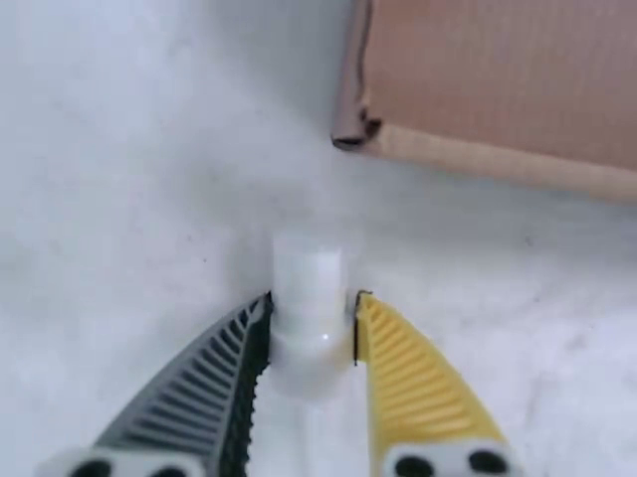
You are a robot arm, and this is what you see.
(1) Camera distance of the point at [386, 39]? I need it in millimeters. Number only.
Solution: 125
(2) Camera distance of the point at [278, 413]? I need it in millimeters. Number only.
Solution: 142
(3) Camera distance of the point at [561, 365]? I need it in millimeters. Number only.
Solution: 146
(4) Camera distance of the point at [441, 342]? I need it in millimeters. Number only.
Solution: 144
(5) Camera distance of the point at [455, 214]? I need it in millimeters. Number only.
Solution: 137
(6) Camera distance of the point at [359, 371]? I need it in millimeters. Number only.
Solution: 143
